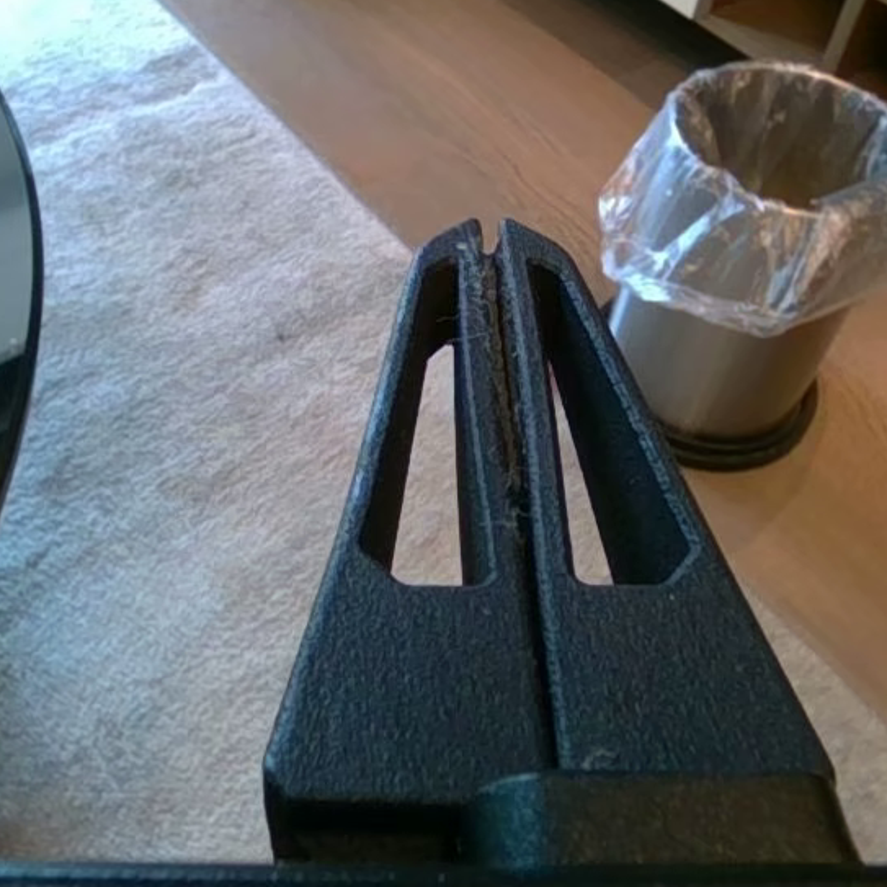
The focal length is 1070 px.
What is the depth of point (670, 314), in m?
0.91
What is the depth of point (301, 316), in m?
1.08
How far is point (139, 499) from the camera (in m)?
0.93
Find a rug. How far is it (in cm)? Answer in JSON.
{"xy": [80, 734], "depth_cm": 79.1}
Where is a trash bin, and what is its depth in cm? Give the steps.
Location: (734, 263)
Opposite edges: (619, 169), (844, 314)
Size in the image = √((844 − 619)² + (314 − 169)²) = 268 px
Real size ≈ 20.8 cm
Distance from the camera = focal length × real size / size in the image = 1070 × 20.8 / 268 = 83.0 cm
